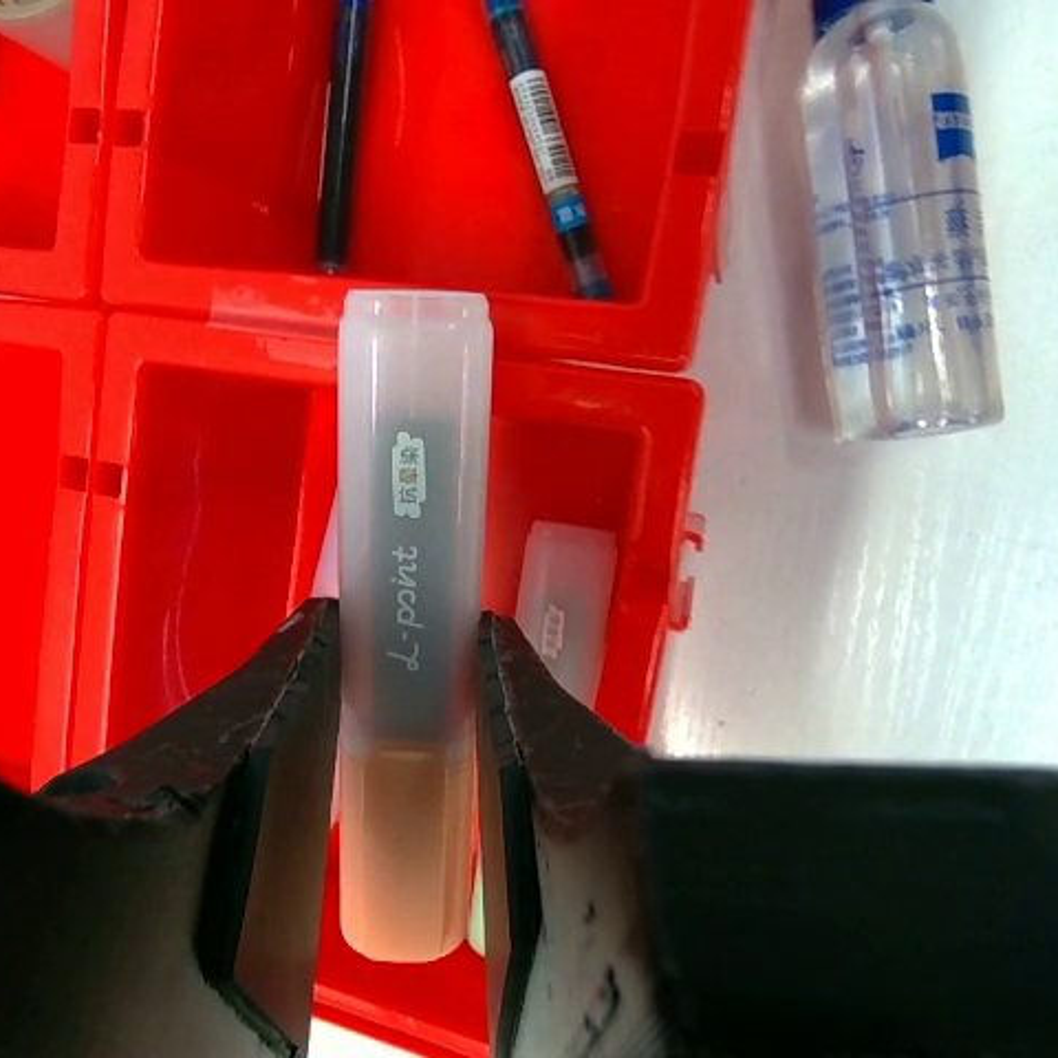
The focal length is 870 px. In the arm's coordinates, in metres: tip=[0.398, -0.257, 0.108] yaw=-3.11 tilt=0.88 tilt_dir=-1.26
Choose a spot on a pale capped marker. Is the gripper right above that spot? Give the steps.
Pale capped marker: pixel (560, 607)
Where the gripper would land: (410, 633)
Gap right in the image: about 0.012 m
Gap up in the image: about -0.003 m
Image right, in the arm's axes = (cos(yaw), sin(yaw)) = (cos(-3.11), sin(-3.11)) = (-1.000, -0.032)
Image up, in the arm's axes = (-sin(yaw), cos(yaw)) = (0.032, -1.000)
Move = gap right * image right + gap up * image up = 0.012 * (-1.000, -0.032) + (-0.003) * (0.032, -1.000) = (-0.012, 0.003) m
Target = tip + move = (0.398, -0.257) + (-0.012, 0.003) = (0.386, -0.254) m
Length of the move = sqrt((-0.012)^2 + 0.003^2) = 0.012 m
Lined up (within 0.02 m)? 0.012 < 0.02, so yes
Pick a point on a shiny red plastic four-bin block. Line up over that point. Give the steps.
Shiny red plastic four-bin block: pixel (38, 441)
Where the gripper would land: (410, 633)
Gap right in the image: about -0.161 m
Gap up in the image: about 0.040 m
Image right, in the arm's axes = (cos(yaw), sin(yaw)) = (cos(-3.11), sin(-3.11)) = (-1.000, -0.032)
Image up, in the arm's axes = (-sin(yaw), cos(yaw)) = (0.032, -1.000)
Move = gap right * image right + gap up * image up = -0.161 * (-1.000, -0.032) + 0.040 * (0.032, -1.000) = (0.162, -0.035) m
Target = tip + move = (0.398, -0.257) + (0.162, -0.035) = (0.560, -0.292) m
Length of the move = sqrt(0.162^2 + (-0.035)^2) = 0.166 m
Lined up to begin with (within 0.02 m)? 0.166 >= 0.02, so no
